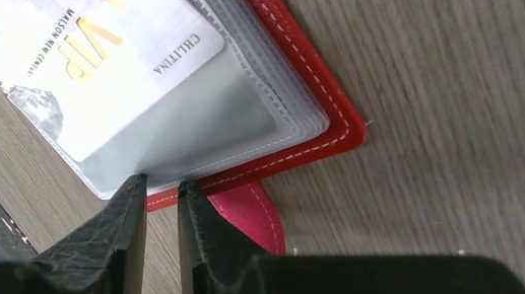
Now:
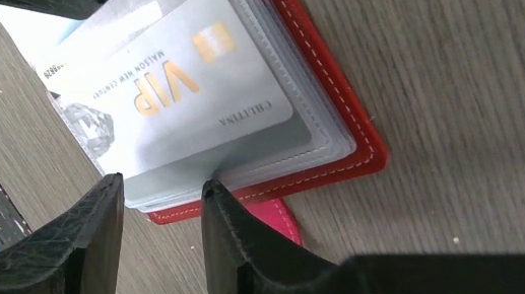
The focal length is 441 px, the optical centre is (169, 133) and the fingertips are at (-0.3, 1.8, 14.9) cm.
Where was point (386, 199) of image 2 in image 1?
[384, 207]
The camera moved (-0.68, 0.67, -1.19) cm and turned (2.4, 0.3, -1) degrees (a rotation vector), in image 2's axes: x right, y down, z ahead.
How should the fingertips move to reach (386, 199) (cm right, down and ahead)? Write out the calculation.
Match in image 1: (384, 207)
Lens distortion: small
Corrected for the turn = (384, 207) rotated by (-2.4, -0.3, 1) degrees = (381, 230)
Disparity in y = 230 - 199 = 31 px
Pixels from centre = 230 - 133 = 97 px
Depth = (focal length * move down - pixels from centre * move ahead) / disparity = (441 * 0.67 - 97 * (-1.19)) / 31 = (295.47 - (-115.43)) / 31 = 410.9 / 31 = 13.3 cm
Right of the camera = (x - centre x) * depth / focal length = (386 - 169) * 13.3 / 441 = 6.5 cm
Down from the camera = (y - centre y) * depth / focal length = (199 - 133) * 13.3 / 441 = 2.0 cm
Offset = (right, down, depth) - fingertips = (6.5, 2.0, 13.3) - (-0.3, 1.8, 14.9) = (6.8, 0.2, -1.6) cm
Would closing now pinch that exact spot? no
